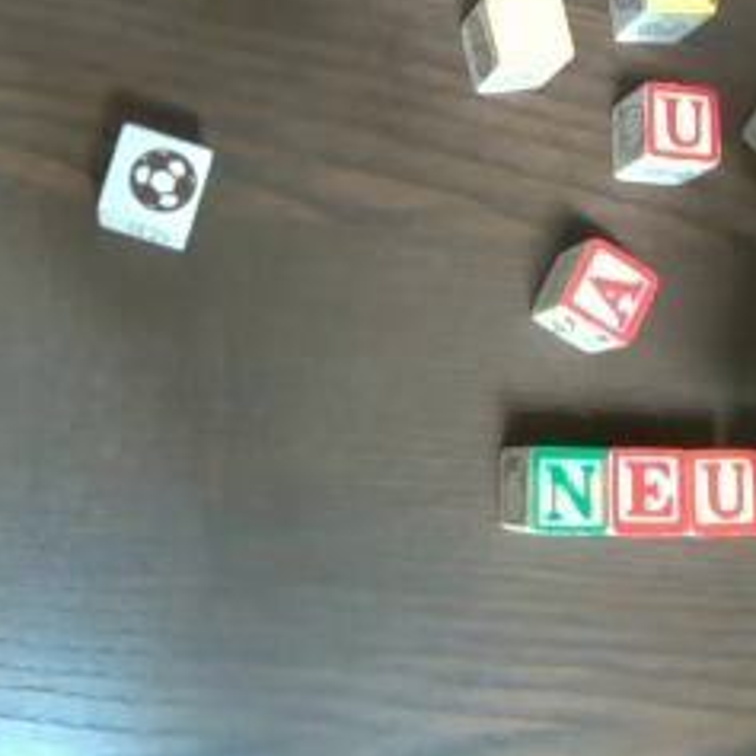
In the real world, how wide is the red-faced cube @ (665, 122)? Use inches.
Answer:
1.5 in
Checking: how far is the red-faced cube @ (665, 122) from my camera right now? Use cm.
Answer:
38.8 cm
